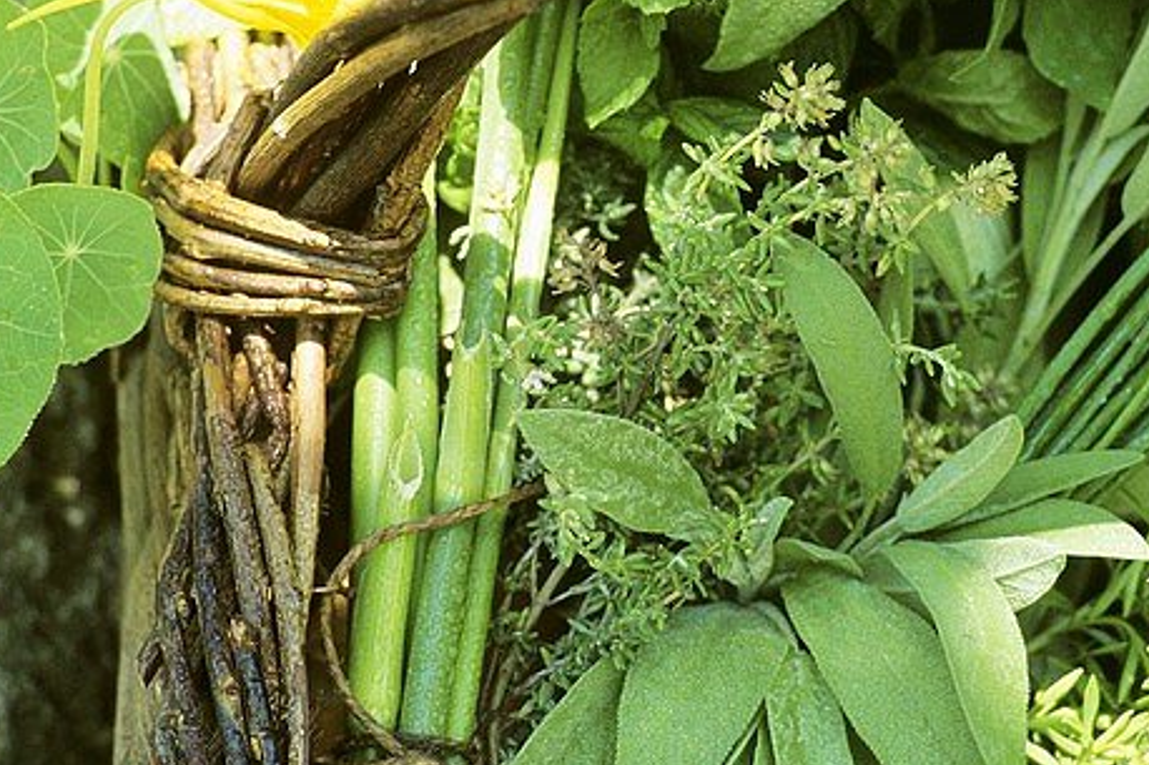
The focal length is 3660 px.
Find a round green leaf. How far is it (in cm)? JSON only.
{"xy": [99, 262], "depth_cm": 47.7}
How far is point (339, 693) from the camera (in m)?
0.493
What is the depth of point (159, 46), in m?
0.521
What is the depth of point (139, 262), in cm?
47.8
